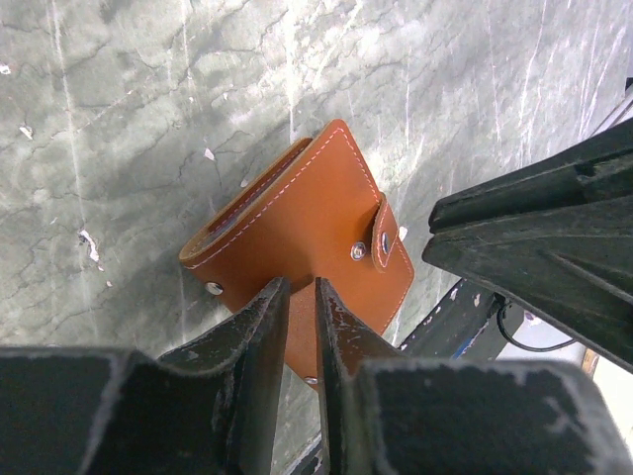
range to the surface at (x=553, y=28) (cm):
29.1
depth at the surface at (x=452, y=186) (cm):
24.7
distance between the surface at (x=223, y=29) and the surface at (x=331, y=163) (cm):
5.9
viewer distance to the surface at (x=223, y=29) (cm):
12.9
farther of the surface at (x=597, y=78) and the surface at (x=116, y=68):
surface at (x=597, y=78)
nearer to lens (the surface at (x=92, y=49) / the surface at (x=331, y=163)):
surface at (x=92, y=49)
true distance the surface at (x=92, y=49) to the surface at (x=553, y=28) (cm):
32.3
